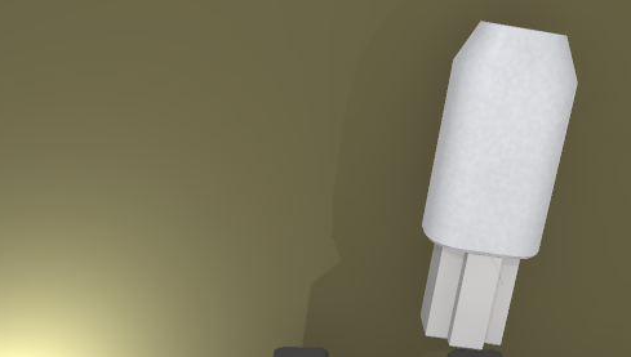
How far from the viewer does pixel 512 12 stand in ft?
0.328

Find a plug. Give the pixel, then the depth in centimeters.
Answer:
[493,175], 9.3 centimeters

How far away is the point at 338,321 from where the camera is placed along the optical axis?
11.4cm

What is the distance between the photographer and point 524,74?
0.090m

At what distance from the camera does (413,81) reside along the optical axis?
0.339ft

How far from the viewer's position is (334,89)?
10.4cm

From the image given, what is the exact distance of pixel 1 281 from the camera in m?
0.114

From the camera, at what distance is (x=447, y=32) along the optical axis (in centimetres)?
10.1
